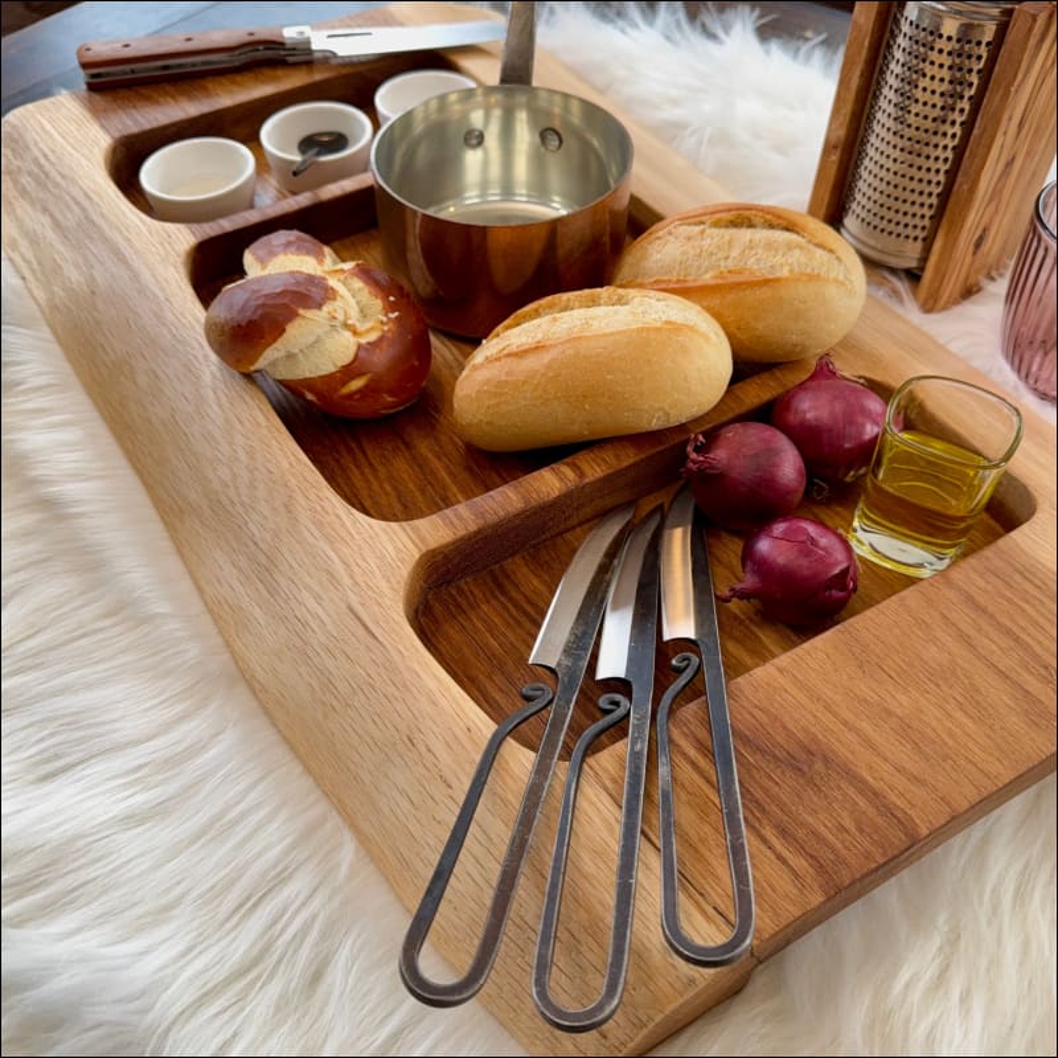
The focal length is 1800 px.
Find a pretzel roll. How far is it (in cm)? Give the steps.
Location: (327, 336)
Opposite edges: (208, 310), (430, 360)
Apparent size = √((430 − 208)² + (360 − 310)²) = 228 px
Real size ≈ 8.8 cm
Depth = focal length × real size / apparent size = 1800 × 8.8 / 228 = 69.5 cm
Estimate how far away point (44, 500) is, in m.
0.784
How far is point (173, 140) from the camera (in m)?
0.870
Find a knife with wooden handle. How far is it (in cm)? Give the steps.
Location: (259, 48)
Opposite edges: (81, 64), (505, 28)
Apparent size = √((505 − 81)² + (64 − 28)²) = 426 px
Real size ≈ 21.2 cm
Depth = focal length × real size / apparent size = 1800 × 21.2 / 426 = 89.6 cm
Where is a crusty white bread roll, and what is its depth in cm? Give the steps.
Location: (590, 369)
Opposite edges: (452, 398), (728, 343)
Apparent size = √((728 − 452)² + (398 − 343)²) = 281 px
Real size ≈ 10.5 cm
Depth = focal length × real size / apparent size = 1800 × 10.5 / 281 = 67.3 cm
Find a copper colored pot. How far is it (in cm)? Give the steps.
Location: (499, 201)
Opposite edges: (382, 246), (631, 148)
Apparent size = √((631 − 382)² + (246 − 148)²) = 268 px
Real size ≈ 11.8 cm
Depth = focal length × real size / apparent size = 1800 × 11.8 / 268 = 79.3 cm
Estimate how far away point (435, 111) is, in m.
0.799
